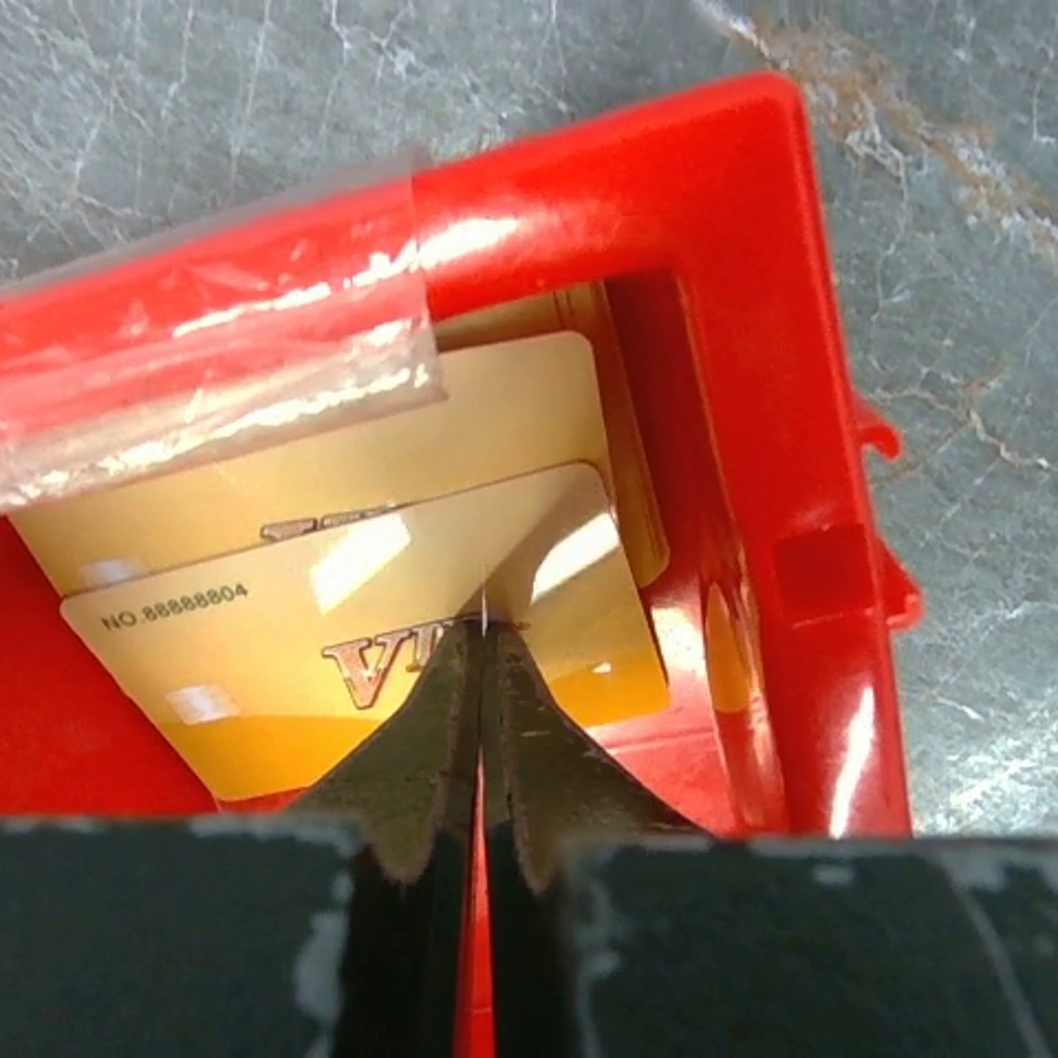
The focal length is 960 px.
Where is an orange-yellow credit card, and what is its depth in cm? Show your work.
Pixel: (263, 644)
Endpoints: (144, 711), (632, 582)
Size in the image = sqrt((632 - 144)^2 + (711 - 582)^2) = 505 px
Physical size: about 8.2 cm
Distance from the camera = focal length * physical size / size in the image = 960 * 8.2 / 505 = 15.6 cm
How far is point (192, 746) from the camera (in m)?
0.162
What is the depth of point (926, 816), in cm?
16.9
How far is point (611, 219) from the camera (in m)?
0.065
